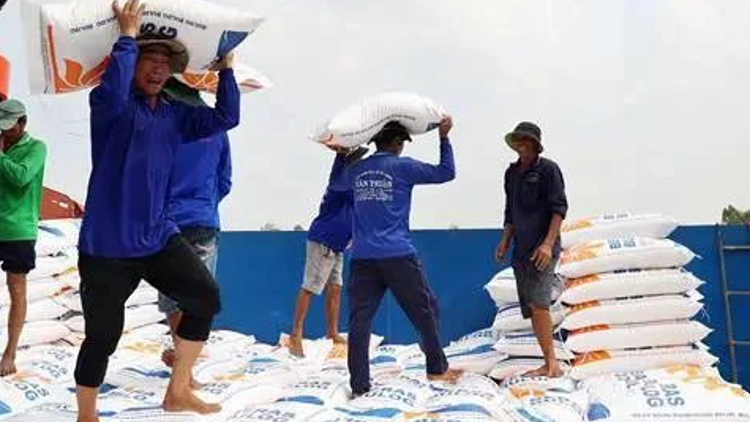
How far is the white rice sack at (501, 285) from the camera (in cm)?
497.9
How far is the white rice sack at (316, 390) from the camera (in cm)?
350.8
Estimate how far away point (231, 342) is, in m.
5.14
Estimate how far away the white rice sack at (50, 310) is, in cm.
482.8
